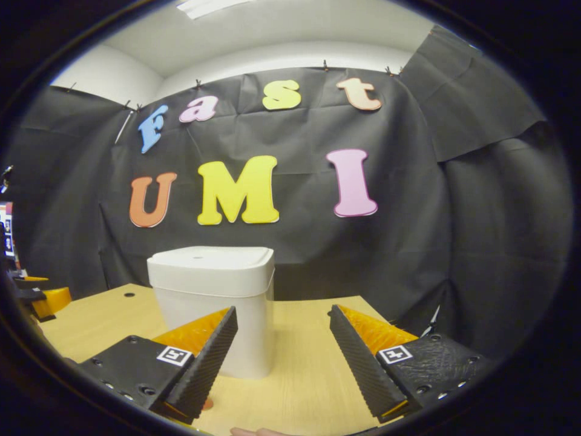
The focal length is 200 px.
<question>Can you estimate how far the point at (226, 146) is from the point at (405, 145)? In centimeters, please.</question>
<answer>Straight line: 63.6 cm.</answer>
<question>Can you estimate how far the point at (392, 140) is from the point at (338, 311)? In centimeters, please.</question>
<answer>Straight line: 64.0 cm.</answer>
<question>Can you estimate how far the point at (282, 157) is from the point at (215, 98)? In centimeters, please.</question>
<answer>Straight line: 46.1 cm.</answer>
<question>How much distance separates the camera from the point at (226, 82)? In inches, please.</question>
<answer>The depth is 25.2 in.</answer>
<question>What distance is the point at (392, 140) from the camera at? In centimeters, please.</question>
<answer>Looks like 53.8 cm.</answer>
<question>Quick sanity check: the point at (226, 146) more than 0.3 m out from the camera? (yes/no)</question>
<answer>yes</answer>
